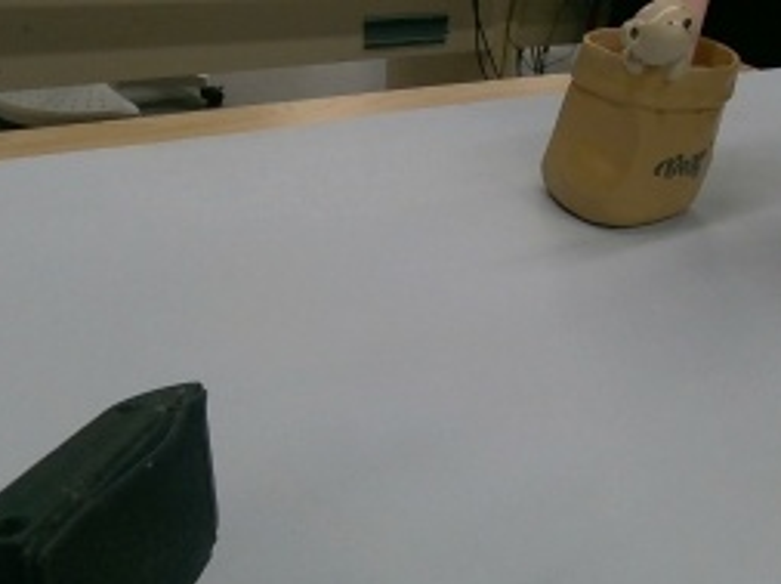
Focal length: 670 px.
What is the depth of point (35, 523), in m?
0.056
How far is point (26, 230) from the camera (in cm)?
28.7
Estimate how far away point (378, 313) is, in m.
0.262
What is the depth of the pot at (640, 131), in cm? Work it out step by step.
Real size ≈ 7.5 cm
Edges: (564, 103), (710, 150)
Size in pixels = √((710 - 564)² + (150 - 103)²) = 153 px
Distance = focal length · real size / size in pixels = 670 · 7.5 / 153 = 32.8 cm
